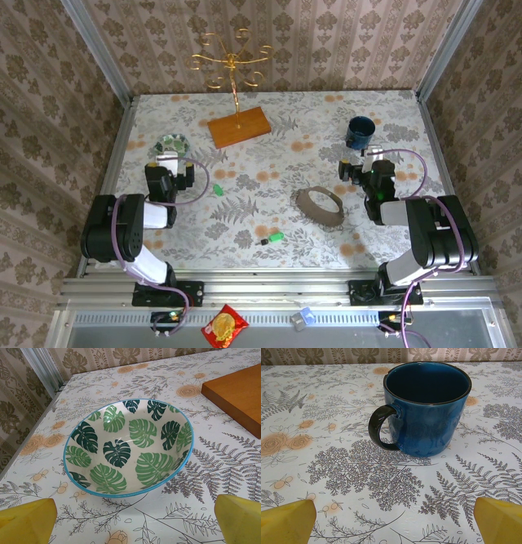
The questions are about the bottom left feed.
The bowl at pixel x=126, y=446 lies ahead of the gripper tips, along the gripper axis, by 0.114 metres.
